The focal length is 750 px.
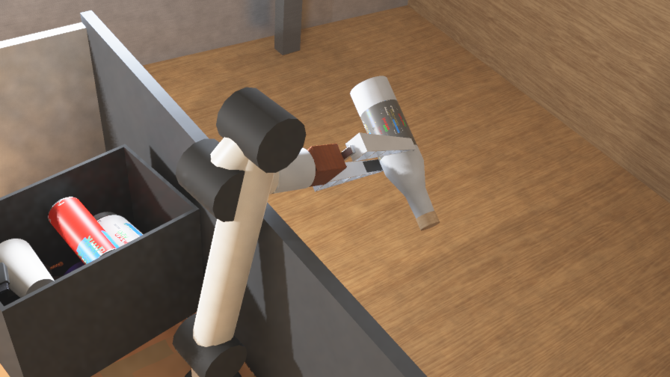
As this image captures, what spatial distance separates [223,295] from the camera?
0.951 meters

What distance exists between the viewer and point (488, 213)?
2.690m

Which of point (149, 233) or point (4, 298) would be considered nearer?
point (149, 233)

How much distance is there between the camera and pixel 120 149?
3.935 feet

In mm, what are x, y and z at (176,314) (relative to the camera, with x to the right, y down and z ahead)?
(-254, 202, 1201)

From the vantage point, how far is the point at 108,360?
1.140 m

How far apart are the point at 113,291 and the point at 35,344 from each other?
0.122m

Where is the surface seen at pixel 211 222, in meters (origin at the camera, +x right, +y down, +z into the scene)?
(-0.180, 0.050, 1.101)

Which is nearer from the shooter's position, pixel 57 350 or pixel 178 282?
pixel 57 350

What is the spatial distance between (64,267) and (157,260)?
0.242 m

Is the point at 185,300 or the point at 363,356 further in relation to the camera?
the point at 185,300

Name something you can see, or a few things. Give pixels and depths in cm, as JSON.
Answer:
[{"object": "cup", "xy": [23, 267], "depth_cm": 107.1}, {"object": "can", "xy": [80, 230], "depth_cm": 109.5}, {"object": "bottle", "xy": [401, 164], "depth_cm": 106.7}]

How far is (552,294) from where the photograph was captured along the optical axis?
2415 mm

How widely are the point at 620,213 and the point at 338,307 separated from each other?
2.160m

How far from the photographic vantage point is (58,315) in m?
1.012

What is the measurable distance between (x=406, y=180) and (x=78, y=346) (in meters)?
0.526

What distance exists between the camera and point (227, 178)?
2.784 feet

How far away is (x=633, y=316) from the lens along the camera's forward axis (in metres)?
2.370
